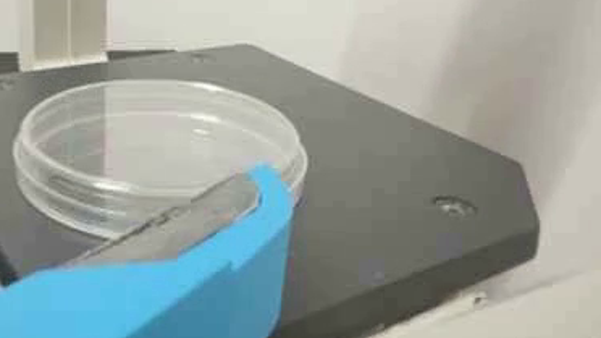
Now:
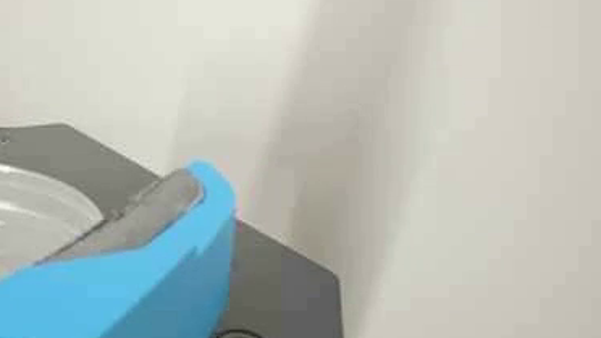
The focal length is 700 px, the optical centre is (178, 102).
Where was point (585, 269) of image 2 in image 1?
out of view
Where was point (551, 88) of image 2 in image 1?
out of view
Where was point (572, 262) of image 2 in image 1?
out of view
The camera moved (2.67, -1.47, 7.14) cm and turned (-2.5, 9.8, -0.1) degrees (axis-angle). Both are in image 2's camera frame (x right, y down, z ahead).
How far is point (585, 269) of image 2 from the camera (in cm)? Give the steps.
Same point in image 1: out of view, so can't triangulate
Depth by eye ≈ 40.1 cm
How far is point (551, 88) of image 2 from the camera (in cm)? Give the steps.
Same point in image 1: out of view, so can't triangulate
Depth by eye ≈ 39.5 cm
